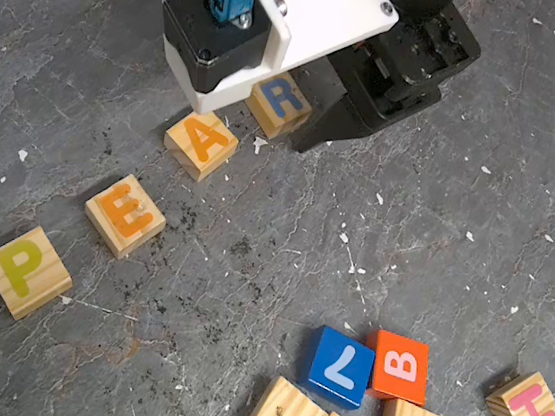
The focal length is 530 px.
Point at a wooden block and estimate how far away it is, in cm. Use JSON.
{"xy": [24, 266], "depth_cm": 24.6}
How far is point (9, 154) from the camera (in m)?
0.279
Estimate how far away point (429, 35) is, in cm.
23.6
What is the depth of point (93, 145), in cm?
29.2
